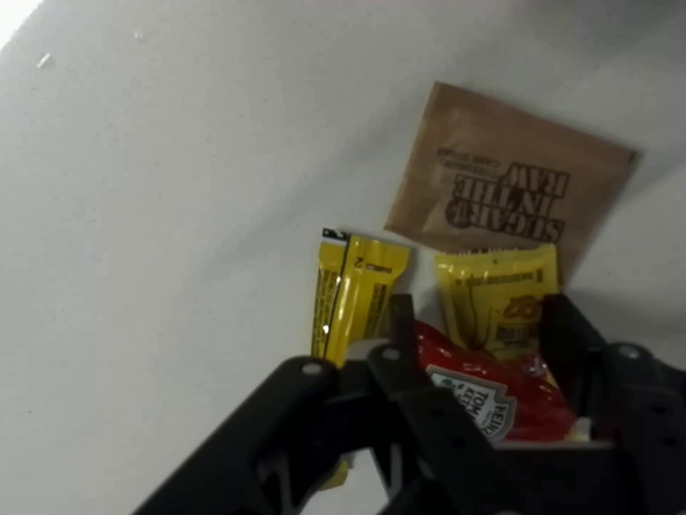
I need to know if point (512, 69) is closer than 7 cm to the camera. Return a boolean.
false
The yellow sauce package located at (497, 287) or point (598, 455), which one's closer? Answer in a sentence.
The nearer one is point (598, 455).
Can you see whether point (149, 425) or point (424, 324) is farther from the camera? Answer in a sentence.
It would be point (149, 425).
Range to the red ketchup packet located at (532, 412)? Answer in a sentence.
The camera is 17.5 cm from the red ketchup packet located at (532, 412).
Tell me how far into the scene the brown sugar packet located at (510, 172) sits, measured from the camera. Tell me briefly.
Depth: 15.9 cm.
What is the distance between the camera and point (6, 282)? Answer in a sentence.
It's roughly 21.0 cm from the lens.
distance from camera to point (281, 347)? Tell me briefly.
19.9 cm from the camera.
